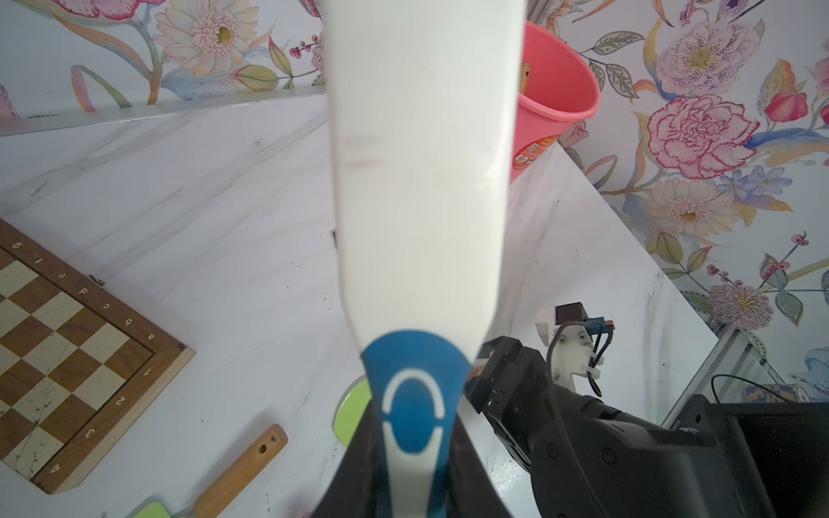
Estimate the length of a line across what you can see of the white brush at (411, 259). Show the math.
Real span ≈ 3.1 cm
Edge pixels: (338, 259), (500, 259)
Apparent span = 500 - 338 = 162 px
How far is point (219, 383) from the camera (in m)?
0.299
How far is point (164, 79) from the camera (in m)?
0.420
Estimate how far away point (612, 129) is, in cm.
63.2
